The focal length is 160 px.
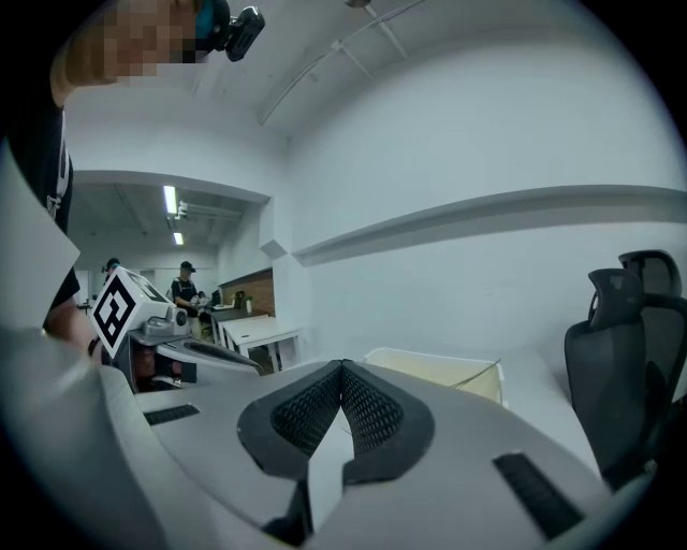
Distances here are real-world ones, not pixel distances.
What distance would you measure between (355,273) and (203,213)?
11.150 ft

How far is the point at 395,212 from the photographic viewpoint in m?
0.901

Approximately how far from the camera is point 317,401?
0.078 m

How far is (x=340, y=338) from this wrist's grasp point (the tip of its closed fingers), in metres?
1.367

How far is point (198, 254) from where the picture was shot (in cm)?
423.0

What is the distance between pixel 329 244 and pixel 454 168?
1.065 m

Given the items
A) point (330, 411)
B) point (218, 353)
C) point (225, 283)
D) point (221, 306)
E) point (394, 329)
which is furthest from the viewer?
point (225, 283)

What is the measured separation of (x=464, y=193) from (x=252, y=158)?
1968 mm

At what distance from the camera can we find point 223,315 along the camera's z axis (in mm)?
2195

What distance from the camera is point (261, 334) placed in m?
1.191

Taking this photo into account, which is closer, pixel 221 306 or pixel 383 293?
pixel 383 293

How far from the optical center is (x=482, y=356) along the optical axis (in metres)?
0.677

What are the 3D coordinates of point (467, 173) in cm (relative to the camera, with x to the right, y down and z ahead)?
(63.3, -53.4, 62.6)

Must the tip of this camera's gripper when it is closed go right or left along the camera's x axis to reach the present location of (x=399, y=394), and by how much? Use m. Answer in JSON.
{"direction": "right", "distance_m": 0.034}

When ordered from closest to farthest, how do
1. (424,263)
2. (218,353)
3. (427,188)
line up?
(218,353)
(427,188)
(424,263)

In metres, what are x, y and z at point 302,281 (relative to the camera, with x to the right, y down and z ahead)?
(-0.445, 0.050, 1.676)

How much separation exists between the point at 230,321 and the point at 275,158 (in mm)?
2047

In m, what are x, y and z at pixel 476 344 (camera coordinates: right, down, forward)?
(0.727, 0.370, 0.709)

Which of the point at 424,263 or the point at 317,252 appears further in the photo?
the point at 317,252

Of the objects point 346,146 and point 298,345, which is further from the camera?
point 298,345

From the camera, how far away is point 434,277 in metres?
0.883

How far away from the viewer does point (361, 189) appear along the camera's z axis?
105.5cm

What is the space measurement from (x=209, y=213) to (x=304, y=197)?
2.613 metres

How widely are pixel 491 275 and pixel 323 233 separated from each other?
1180 mm

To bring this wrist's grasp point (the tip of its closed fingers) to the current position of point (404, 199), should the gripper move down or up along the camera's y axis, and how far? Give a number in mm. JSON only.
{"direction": "up", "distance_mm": 511}

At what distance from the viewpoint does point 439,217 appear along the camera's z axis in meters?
0.850

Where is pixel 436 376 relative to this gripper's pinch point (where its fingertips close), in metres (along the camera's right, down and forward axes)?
(0.269, 0.230, 0.275)
